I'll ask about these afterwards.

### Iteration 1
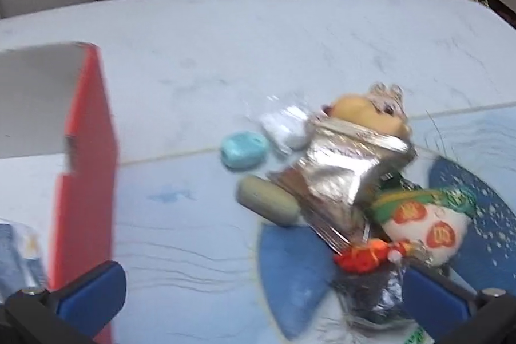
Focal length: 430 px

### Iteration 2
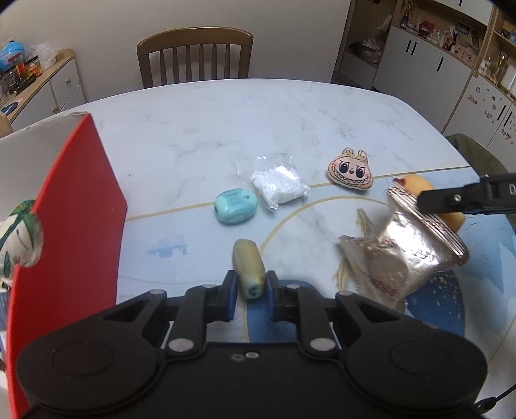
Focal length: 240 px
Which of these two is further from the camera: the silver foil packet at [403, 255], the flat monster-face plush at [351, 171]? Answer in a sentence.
Ranking the silver foil packet at [403, 255] and the flat monster-face plush at [351, 171] by depth, the farther comes out as the flat monster-face plush.
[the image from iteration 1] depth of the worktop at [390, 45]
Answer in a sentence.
The z-distance from the camera to the worktop at [390, 45] is 0.512 metres.
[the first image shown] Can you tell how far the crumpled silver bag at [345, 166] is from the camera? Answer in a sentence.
The range from the camera to the crumpled silver bag at [345, 166] is 0.305 metres.
